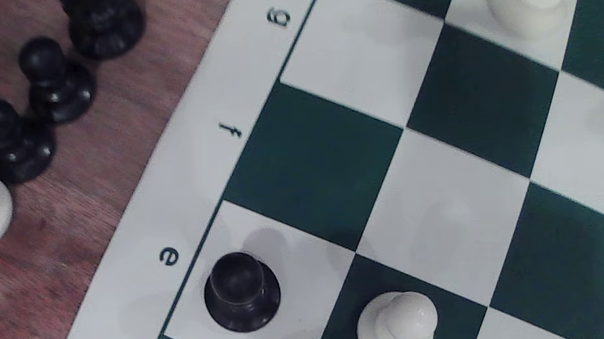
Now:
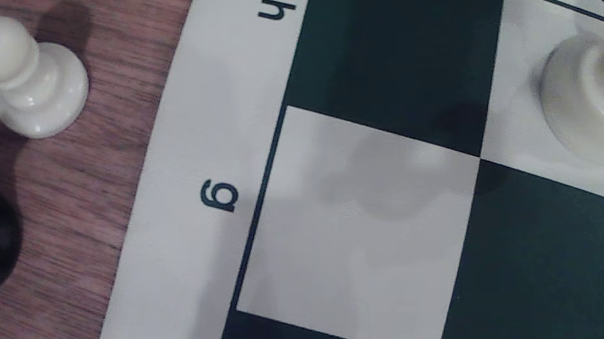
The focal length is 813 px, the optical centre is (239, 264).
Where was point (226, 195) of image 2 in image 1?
[282, 18]
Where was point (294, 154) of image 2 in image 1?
[329, 3]
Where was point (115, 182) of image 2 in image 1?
[213, 5]
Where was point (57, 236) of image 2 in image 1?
[169, 30]
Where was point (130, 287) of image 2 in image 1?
[213, 63]
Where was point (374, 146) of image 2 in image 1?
[379, 6]
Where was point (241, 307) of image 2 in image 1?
[284, 82]
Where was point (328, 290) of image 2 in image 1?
[341, 79]
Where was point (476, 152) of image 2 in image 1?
[443, 19]
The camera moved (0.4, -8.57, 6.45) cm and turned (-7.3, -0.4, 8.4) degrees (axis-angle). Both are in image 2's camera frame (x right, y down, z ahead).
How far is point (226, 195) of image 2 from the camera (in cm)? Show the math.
In image 1: (282, 18)
Lens distortion: too large to triangulate
Estimated depth ≈ 14.5 cm
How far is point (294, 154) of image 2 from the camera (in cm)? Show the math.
In image 1: (329, 3)
Lens distortion: too large to triangulate
Estimated depth ≈ 14.4 cm
